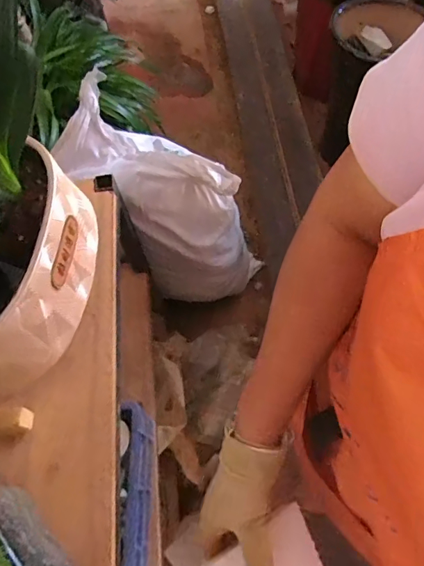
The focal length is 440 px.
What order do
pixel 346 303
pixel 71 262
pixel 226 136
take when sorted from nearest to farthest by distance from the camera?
1. pixel 346 303
2. pixel 71 262
3. pixel 226 136

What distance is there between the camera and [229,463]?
1.447 ft

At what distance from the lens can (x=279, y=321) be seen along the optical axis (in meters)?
0.43

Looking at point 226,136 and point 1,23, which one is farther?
point 226,136

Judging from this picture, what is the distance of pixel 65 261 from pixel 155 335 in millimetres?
779

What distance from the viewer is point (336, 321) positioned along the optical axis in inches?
16.28

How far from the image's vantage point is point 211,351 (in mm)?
1257

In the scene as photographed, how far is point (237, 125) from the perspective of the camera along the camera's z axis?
183.1 cm

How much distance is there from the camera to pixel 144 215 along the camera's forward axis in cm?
91.3

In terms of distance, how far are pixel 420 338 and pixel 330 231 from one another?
0.15 metres

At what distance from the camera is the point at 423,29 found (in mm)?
222

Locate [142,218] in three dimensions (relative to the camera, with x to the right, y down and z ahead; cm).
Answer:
(-14.3, -13.8, 92.8)

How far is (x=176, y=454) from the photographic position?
124.4 centimetres

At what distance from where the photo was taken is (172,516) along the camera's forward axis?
1.25m

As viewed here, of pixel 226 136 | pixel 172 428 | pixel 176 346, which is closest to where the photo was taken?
pixel 172 428

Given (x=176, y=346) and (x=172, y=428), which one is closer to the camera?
(x=172, y=428)

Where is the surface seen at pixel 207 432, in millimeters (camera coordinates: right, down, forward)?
(-3, 373, 1251)

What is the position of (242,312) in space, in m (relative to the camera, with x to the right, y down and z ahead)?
(0.108, 0.089, 1.536)

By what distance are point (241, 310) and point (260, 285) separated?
107 mm

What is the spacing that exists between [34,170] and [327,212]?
0.39 metres

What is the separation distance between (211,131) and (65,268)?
4.695 feet

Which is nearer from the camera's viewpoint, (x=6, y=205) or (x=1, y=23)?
(x=1, y=23)

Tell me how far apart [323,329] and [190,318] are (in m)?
1.09
